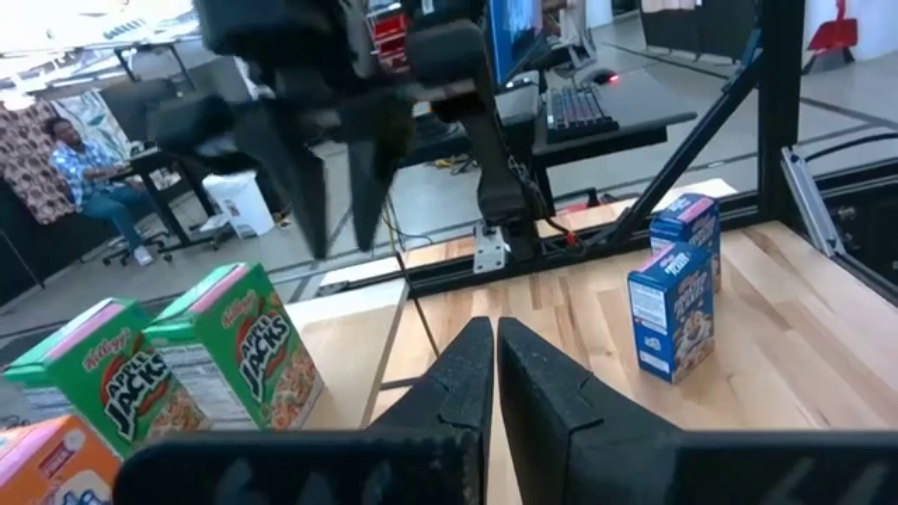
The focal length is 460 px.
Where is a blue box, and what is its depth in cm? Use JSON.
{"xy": [671, 293], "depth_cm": 40.6}
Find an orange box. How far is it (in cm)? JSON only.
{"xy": [61, 465], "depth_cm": 20.2}
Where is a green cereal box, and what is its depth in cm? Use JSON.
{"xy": [222, 335], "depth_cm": 28.6}
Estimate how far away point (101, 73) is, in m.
4.526
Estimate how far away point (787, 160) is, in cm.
58.9
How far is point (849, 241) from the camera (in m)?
0.639
